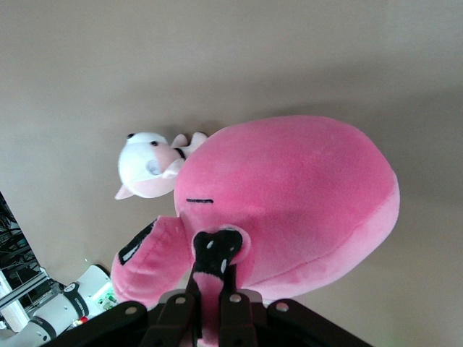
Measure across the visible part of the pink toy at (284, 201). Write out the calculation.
Physical size ≈ 19.4 cm
Edge pixels: (115, 290), (379, 152)
Size in the image = √((379 − 115)² + (290 − 152)²) = 298 px
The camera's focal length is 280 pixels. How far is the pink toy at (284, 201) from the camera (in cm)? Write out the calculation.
Depth = focal length × physical size ÷ size in the image = 280 × 19.4 ÷ 298 = 18.2 cm
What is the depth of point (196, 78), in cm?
50.8
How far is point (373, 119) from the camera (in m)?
0.385
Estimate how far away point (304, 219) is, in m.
0.164
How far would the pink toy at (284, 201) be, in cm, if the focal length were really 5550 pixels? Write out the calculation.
Depth = focal length × physical size ÷ size in the image = 5550 × 19.4 ÷ 298 = 361.3 cm
